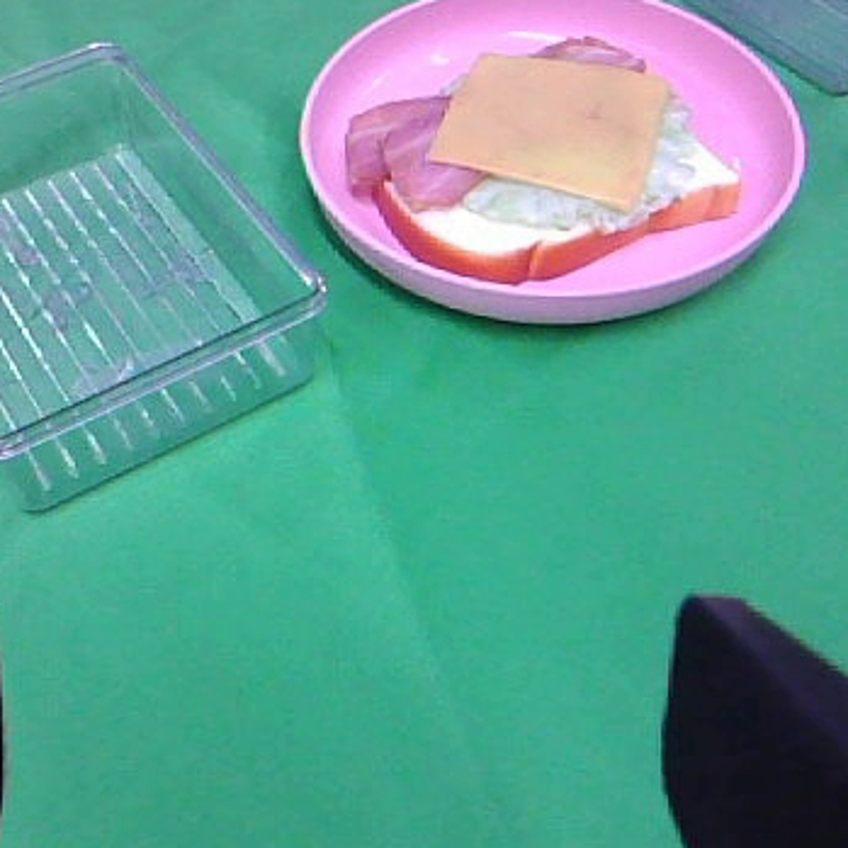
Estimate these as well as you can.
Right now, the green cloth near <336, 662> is 0.274 m from the gripper tips.
